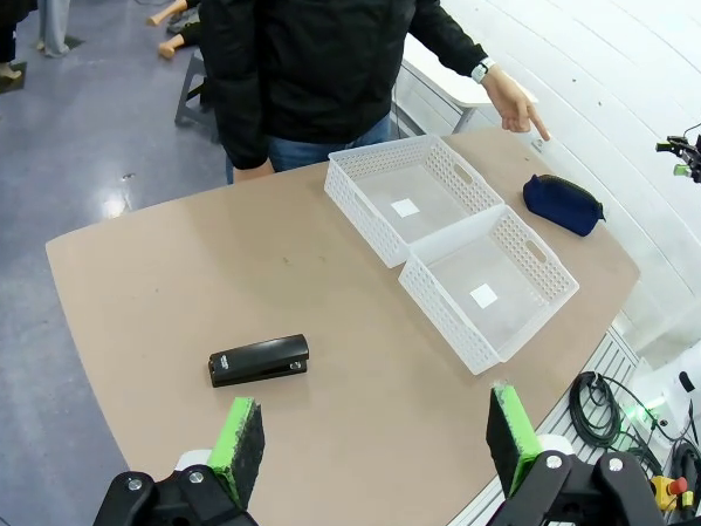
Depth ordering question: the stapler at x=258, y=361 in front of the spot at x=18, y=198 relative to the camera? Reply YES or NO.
YES
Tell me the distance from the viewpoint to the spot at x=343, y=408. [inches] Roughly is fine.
About 20 in from the camera.
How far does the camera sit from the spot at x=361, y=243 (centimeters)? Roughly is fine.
The depth is 68 cm.
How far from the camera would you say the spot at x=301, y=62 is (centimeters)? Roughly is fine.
Its depth is about 64 cm.
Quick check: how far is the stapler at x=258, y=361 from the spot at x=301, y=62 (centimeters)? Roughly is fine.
Roughly 47 cm.
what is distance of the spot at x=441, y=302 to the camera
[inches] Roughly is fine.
24 in or so.
